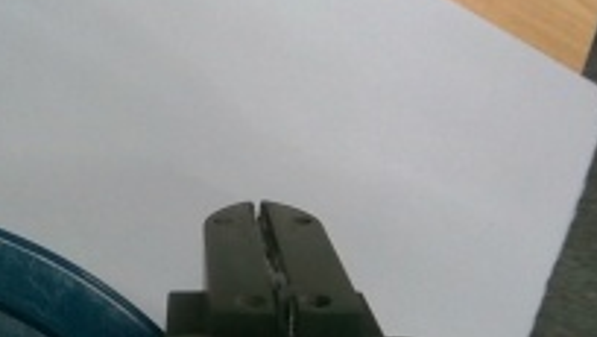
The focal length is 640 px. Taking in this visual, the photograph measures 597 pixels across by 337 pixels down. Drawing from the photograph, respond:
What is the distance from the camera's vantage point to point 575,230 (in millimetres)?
1095

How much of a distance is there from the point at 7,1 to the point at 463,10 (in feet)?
0.470

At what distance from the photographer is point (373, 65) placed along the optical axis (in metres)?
0.204

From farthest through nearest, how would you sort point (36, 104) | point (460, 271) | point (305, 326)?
point (460, 271) > point (36, 104) > point (305, 326)

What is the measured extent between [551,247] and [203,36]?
0.122 m

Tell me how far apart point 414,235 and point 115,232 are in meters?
0.086

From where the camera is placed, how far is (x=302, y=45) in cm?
19.8

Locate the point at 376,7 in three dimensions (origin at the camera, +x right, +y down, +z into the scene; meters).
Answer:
(0.023, -0.050, 0.212)

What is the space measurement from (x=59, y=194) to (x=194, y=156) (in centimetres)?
3.8

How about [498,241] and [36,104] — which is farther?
[498,241]

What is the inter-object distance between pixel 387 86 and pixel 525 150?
0.049 meters

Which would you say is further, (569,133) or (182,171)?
(569,133)

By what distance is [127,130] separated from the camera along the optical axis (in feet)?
0.562

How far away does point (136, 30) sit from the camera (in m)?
0.181

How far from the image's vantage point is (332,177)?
0.616 feet

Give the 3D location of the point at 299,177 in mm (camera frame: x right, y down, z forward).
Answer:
(0, 3, 185)

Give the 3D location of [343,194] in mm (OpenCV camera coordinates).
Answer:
(12, 8, 187)

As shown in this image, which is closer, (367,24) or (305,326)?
(305,326)

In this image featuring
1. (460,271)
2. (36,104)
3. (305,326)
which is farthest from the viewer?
(460,271)

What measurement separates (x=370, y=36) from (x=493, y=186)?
2.34 inches

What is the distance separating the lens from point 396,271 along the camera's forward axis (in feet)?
0.607

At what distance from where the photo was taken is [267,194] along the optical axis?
18.0 centimetres

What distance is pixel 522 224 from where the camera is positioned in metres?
0.204
